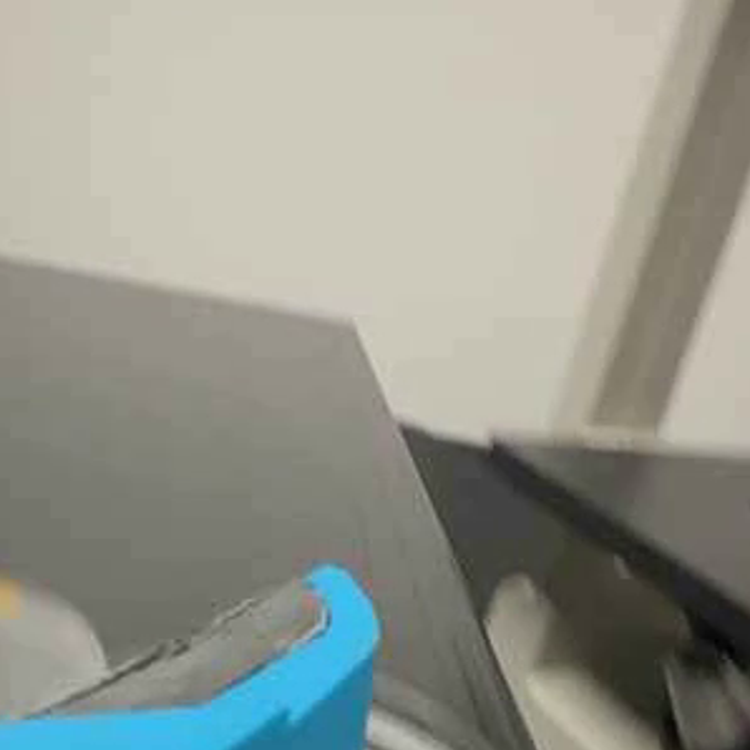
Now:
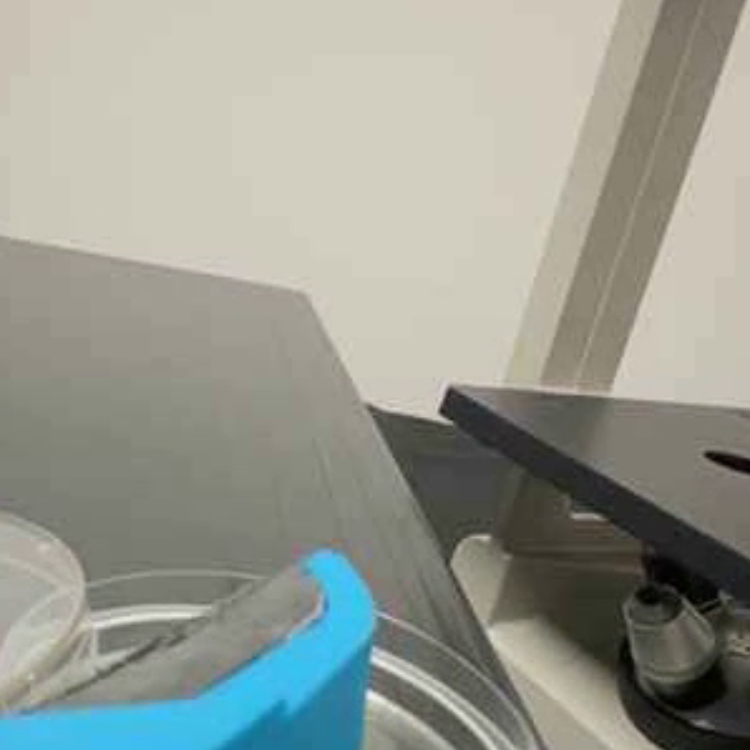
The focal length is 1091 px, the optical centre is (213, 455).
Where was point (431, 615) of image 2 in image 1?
[464, 685]
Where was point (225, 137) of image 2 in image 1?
[274, 158]
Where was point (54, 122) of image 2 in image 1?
[105, 143]
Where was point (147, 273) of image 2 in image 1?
[192, 303]
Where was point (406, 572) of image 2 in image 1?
[441, 637]
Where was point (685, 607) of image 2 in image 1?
[730, 669]
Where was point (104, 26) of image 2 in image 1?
[156, 49]
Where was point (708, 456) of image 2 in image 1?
out of view
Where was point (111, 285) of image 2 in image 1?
[156, 318]
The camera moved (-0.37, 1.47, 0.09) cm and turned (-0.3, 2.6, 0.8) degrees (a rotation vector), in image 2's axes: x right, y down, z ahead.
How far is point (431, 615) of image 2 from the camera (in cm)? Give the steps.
In image 1: (464, 685)
Lens distortion: small
With the camera's turn undone = (464, 685) rotated by (0.3, -2.6, -0.8) degrees = (415, 674)
Shift in y = 674 - 615 = 59 px
Pixels from centre = 674 - 455 = 219 px
Depth = (focal length × move down - pixels from centre × move ahead) / shift = (1091 × 1.47 - 219 × 0.09) / 59 = (1603.77 - 19.71) / 59 = 1584.06 / 59 = 26.8 cm
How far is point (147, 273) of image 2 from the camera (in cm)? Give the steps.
In image 1: (192, 303)
Lens distortion: small
With the camera's turn undone = (192, 303) rotated by (0.3, -2.6, -0.8) degrees = (140, 298)
Shift in y = 298 - 273 = 25 px
Pixels from centre = 298 - 455 = -157 px
Depth = (focal length × move down - pixels from centre × move ahead) / shift = (1091 × 1.47 - (-157) × 0.09) / 25 = (1603.77 - (-14.13)) / 25 = 1617.9 / 25 = 64.7 cm
